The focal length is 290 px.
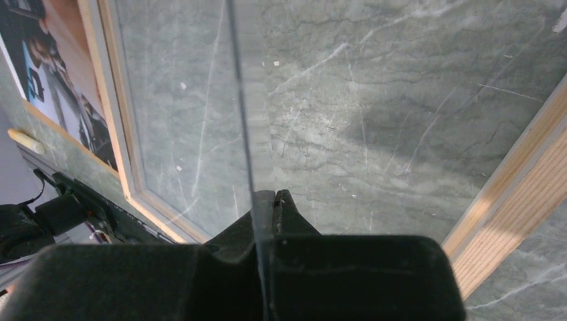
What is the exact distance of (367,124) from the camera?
160 mm

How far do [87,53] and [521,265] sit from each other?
397 mm

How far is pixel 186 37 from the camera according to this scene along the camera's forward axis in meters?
0.211

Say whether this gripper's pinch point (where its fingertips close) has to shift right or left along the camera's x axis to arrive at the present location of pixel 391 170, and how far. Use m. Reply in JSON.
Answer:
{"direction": "right", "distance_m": 0.064}

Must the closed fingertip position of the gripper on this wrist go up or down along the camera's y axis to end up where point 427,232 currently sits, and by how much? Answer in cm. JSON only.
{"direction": "down", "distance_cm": 2.4}

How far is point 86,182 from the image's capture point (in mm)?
500

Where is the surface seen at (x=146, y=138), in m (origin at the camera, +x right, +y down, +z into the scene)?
(-0.153, -0.022, 0.309)

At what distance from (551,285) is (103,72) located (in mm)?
355

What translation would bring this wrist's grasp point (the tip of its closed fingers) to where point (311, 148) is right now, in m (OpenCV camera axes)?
(0.021, -0.025, 0.040)

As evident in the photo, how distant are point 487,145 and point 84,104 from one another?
41.5cm

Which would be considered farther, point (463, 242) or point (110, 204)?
point (110, 204)

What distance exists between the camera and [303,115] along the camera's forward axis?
0.182m

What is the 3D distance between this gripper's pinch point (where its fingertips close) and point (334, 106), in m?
0.061

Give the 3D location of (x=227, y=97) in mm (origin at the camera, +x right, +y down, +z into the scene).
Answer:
(-46, -45, 214)

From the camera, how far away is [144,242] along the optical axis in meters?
0.449

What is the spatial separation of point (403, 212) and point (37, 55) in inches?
18.65

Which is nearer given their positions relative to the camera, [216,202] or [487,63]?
[487,63]

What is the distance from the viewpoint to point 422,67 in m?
0.133

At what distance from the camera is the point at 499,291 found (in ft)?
0.516

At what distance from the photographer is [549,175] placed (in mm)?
107

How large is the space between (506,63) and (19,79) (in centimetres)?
61.3

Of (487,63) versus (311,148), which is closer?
(487,63)

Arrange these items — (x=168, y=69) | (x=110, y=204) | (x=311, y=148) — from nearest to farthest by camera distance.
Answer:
(x=311, y=148)
(x=168, y=69)
(x=110, y=204)

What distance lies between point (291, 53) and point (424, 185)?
4.14 inches

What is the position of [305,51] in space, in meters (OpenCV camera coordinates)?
(0.009, -0.061, 0.163)

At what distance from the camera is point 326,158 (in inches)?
7.32

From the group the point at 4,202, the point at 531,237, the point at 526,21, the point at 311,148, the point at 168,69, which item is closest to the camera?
the point at 526,21
